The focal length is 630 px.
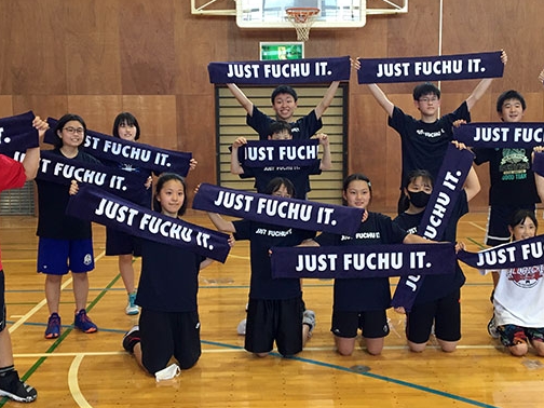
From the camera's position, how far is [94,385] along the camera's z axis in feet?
17.4

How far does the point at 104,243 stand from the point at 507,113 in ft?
26.9

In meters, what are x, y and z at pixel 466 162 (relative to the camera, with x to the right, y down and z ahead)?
(1.80, -0.38, 5.73)

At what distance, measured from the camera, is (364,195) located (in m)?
5.59

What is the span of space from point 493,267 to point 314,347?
187 cm

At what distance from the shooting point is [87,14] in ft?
46.4

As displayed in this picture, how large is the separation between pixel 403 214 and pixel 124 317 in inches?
134

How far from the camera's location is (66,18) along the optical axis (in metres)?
14.2

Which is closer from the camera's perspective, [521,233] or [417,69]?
[521,233]

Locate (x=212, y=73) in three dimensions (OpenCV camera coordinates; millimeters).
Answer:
(-736, -1602, 7707)

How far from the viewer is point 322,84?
14.9m

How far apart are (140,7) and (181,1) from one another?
3.05ft

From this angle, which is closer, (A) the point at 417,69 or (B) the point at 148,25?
(A) the point at 417,69

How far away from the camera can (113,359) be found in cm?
589

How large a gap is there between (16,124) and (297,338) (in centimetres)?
305

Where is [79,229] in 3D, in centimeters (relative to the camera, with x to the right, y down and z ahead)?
(-194, 26, 637)

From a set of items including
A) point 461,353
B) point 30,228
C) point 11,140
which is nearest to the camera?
point 11,140

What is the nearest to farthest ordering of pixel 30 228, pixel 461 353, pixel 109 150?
pixel 461 353 → pixel 109 150 → pixel 30 228

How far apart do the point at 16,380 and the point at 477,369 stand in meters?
3.86

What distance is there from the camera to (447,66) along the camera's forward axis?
713 cm

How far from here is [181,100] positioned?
14492 millimetres

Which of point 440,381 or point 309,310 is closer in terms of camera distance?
point 440,381

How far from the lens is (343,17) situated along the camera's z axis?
13782 mm
